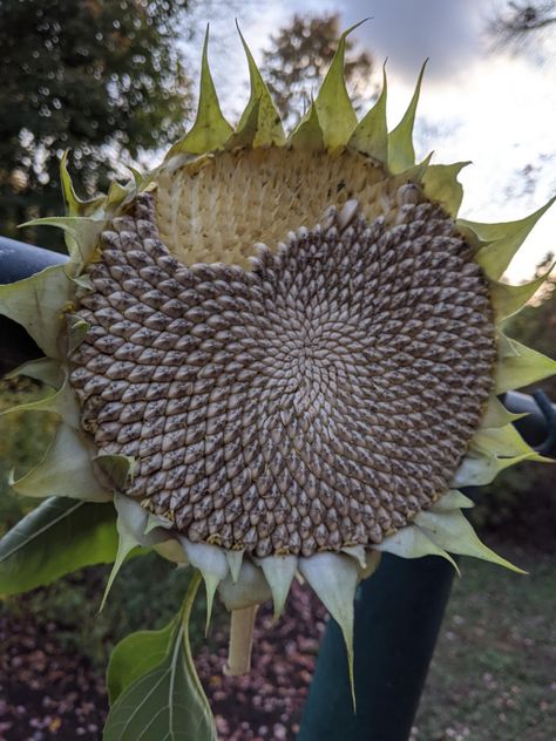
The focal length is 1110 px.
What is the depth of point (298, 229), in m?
0.471
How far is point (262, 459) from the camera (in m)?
0.462
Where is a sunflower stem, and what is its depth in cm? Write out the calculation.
Pixel: (241, 641)
Endpoints: (235, 675), (245, 607)
Apparent span = √((245 - 235)² + (675 - 607)²) = 69 px
True span ≈ 3.3 cm
Depth = focal length · true span / apparent span = 1110 · 3.3 / 69 = 53.1 cm
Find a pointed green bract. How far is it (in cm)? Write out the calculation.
Pixel: (334, 593)
Endpoints: (324, 553), (354, 708)
Apparent span = √((354 - 324)² + (708 - 553)²) = 158 px
True span ≈ 6.8 cm
Depth = focal length · true span / apparent span = 1110 · 6.8 / 158 = 47.8 cm
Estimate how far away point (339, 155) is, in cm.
48.7
